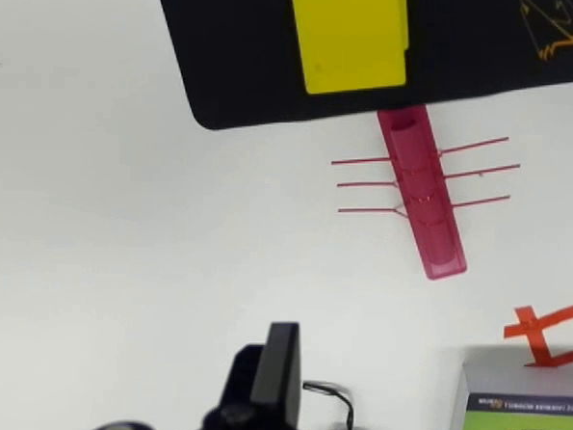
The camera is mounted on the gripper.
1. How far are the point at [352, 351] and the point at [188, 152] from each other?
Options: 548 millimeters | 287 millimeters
287 millimeters
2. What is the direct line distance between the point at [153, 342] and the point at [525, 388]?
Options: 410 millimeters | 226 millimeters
410 millimeters
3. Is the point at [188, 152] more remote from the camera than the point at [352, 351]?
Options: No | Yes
No
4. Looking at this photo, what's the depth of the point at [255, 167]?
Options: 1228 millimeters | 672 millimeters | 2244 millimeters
672 millimeters
